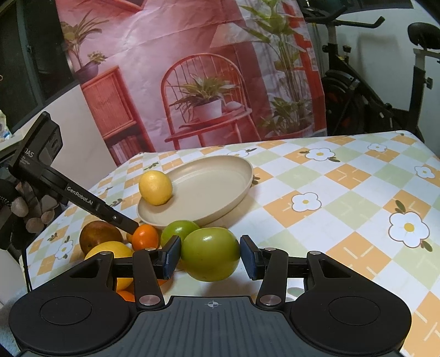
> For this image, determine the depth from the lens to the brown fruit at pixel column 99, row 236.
Around 23.4cm.
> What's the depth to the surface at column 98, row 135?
Around 112.1cm.
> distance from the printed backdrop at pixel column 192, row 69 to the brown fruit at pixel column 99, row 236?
Around 86.3cm.
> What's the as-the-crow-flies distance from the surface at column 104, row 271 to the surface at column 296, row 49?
Around 124.6cm.
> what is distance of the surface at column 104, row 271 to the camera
Around 6.9cm.
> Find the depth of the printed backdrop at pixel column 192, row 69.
Around 82.4cm.
